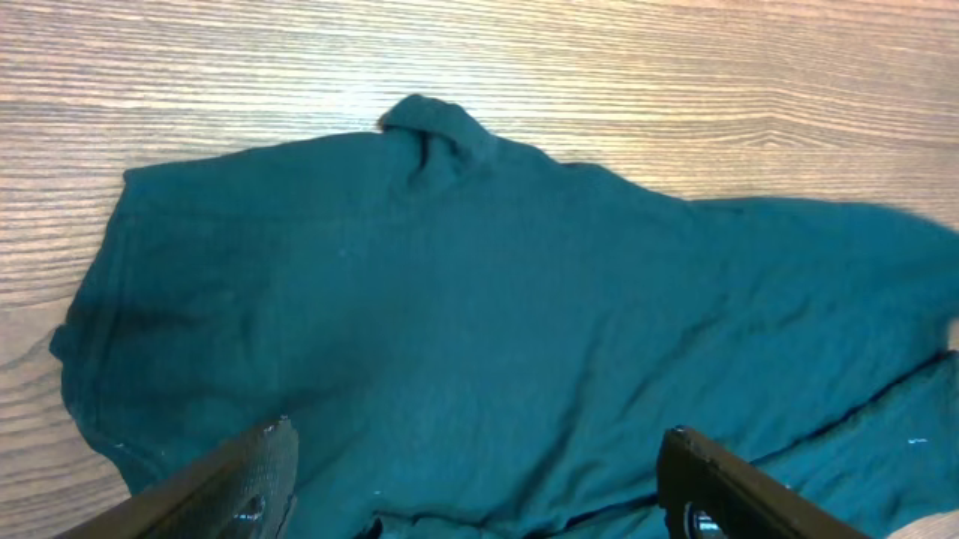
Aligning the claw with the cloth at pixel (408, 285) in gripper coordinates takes 4.0 cm left and 5.3 cm down.
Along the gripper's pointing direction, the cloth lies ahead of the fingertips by 16.7 cm.
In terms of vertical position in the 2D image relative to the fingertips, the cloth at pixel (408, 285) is further up.
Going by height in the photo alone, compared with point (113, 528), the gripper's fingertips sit higher.
